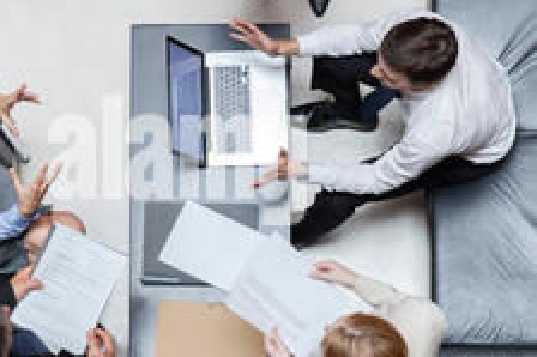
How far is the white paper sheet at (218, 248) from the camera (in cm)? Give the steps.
Edge pixels: (172, 226), (248, 265)
Real span ≈ 26.6 cm
Span in the image = √((248 - 172)² + (265 - 226)²) = 85 px
Focal length ≈ 930 px
Depth = focal length · real span / span in the image = 930 · 26.6 / 85 = 291.0 cm
